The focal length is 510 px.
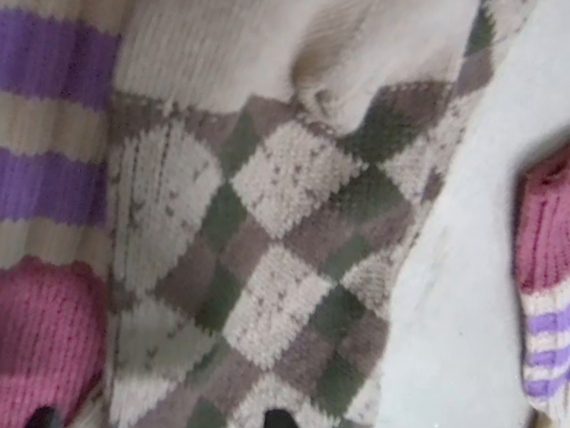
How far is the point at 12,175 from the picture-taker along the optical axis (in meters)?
0.085

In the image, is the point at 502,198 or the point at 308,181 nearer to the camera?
the point at 308,181

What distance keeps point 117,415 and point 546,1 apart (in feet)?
0.442

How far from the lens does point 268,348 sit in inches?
4.38

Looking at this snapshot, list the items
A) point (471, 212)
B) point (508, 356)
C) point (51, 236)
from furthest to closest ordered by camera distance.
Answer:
point (508, 356), point (471, 212), point (51, 236)

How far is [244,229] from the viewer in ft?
0.312

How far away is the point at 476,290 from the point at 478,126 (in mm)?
55

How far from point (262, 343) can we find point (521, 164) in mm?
95

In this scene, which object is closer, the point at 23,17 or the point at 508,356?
the point at 23,17

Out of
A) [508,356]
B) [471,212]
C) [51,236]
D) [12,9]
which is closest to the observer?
[12,9]

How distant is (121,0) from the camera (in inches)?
3.18

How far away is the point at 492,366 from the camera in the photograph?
20.3 centimetres

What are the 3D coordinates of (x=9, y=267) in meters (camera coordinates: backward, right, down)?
(-0.091, -0.053, 0.010)

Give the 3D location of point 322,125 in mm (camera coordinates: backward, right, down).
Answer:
(-94, 6, -15)

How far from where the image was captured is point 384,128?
4.00 inches

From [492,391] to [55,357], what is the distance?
165mm

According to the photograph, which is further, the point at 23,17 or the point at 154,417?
the point at 154,417

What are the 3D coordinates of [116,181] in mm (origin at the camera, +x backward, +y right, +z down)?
(-82, -29, -5)

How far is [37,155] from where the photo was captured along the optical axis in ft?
0.282

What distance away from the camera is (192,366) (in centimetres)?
10.1

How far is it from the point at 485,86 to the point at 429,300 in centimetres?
6.3

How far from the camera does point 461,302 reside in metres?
0.177

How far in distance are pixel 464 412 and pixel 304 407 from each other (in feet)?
0.343
